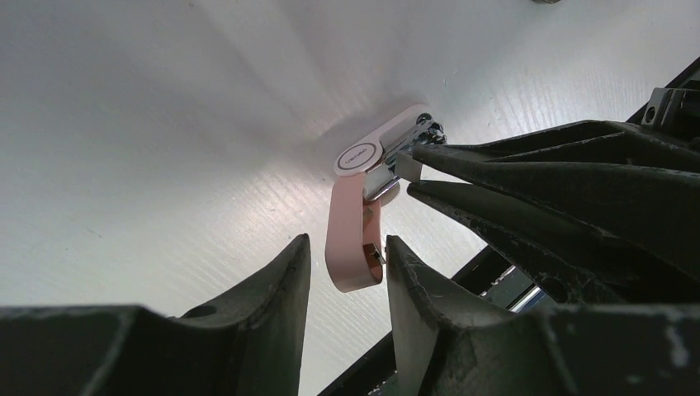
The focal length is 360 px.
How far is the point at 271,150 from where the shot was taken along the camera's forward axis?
0.171m

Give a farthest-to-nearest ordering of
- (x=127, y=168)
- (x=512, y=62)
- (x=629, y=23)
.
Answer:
(x=629, y=23) > (x=512, y=62) > (x=127, y=168)

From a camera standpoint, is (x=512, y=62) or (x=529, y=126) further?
(x=529, y=126)

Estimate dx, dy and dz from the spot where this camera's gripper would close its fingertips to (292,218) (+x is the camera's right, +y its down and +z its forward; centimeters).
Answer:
(-3.0, -0.8, 4.2)

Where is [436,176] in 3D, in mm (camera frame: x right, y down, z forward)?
(49, -15, 211)

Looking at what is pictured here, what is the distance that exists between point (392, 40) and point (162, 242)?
0.481ft

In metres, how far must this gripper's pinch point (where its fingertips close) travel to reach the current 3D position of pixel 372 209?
0.020

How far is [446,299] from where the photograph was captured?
8.0 cm

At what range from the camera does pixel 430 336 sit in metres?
0.061

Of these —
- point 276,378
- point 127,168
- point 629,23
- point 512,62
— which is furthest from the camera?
point 629,23

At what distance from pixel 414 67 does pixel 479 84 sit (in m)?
0.045

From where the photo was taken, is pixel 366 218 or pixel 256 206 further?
pixel 256 206

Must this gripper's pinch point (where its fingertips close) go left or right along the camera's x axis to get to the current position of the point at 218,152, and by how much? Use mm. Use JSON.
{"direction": "left", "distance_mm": 59}

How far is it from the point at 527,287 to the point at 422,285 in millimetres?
264

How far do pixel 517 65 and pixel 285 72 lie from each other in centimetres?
13.7

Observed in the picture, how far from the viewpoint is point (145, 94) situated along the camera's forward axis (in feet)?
0.460

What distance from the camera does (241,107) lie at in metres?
0.157

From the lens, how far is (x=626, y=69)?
0.805 ft

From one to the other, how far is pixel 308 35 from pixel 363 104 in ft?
0.138

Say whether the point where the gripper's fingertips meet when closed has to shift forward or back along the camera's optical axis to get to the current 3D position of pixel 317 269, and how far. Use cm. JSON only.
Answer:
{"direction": "forward", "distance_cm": 6.4}

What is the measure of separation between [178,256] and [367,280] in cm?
10.0

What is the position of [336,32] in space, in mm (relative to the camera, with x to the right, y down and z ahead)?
(-7, -75, 159)

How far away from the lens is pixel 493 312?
2.73 inches

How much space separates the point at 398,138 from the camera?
176mm

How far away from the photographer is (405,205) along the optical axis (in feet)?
0.718

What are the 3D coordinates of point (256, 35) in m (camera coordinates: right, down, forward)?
(-0.040, -0.068, 0.147)

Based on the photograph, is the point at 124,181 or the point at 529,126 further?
the point at 529,126
